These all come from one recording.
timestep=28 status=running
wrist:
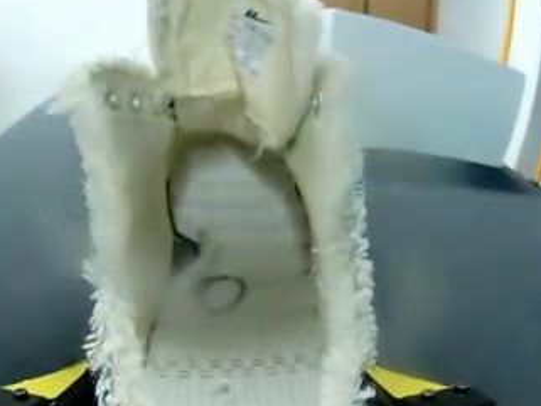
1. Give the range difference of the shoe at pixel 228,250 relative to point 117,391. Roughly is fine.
by 105 millimeters
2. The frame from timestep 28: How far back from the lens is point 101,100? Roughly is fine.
I'd estimate 107 millimeters.
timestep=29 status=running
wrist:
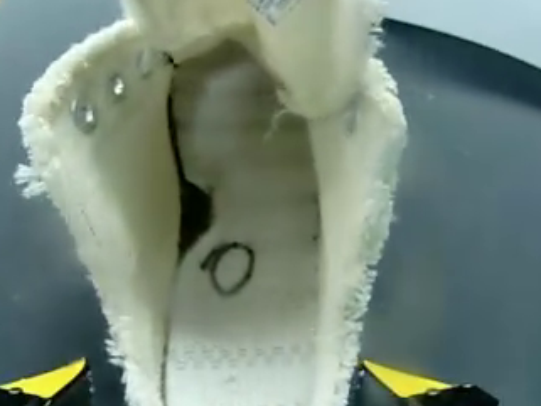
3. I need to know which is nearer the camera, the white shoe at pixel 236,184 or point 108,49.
That's point 108,49.
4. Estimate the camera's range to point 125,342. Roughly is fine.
93 millimeters from the camera.
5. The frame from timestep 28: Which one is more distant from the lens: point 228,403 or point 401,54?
Point 401,54, it's more distant.
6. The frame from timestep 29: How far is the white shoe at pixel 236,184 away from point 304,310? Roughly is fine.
Best guess: 68 millimeters.
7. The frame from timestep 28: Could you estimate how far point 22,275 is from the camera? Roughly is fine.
Point 22,275 sits about 143 millimeters away.
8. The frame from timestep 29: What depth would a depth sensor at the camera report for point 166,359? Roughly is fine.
129 millimeters, roughly.
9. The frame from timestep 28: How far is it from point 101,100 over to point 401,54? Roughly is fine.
It's about 323 millimeters.
